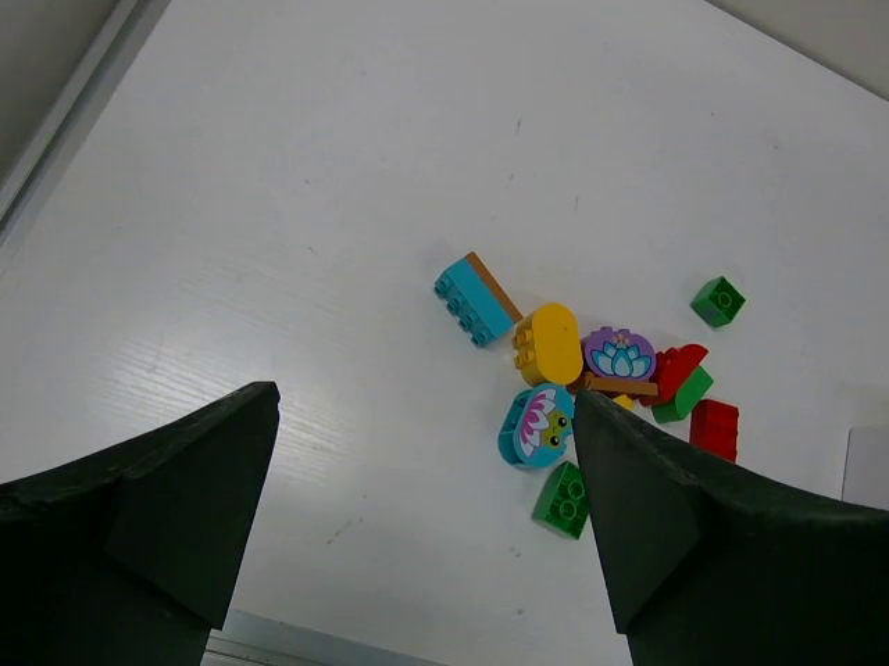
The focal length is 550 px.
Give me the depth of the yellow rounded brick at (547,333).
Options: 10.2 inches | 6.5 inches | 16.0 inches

16.0 inches

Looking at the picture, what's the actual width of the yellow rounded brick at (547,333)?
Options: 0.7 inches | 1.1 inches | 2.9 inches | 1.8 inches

1.8 inches

